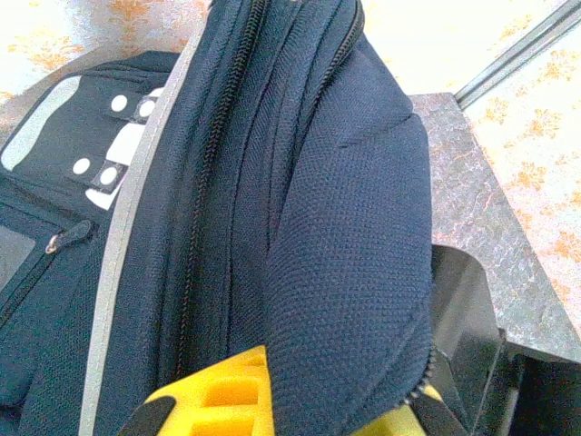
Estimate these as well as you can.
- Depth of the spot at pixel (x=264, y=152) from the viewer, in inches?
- 3.8 in
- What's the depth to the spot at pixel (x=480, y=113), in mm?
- 721 mm
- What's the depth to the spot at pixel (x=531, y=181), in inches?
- 25.9 in
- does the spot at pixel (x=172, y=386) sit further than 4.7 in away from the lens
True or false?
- false
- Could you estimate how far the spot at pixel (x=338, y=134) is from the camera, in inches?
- 3.3 in
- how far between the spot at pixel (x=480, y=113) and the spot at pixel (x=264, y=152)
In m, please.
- 0.767 m
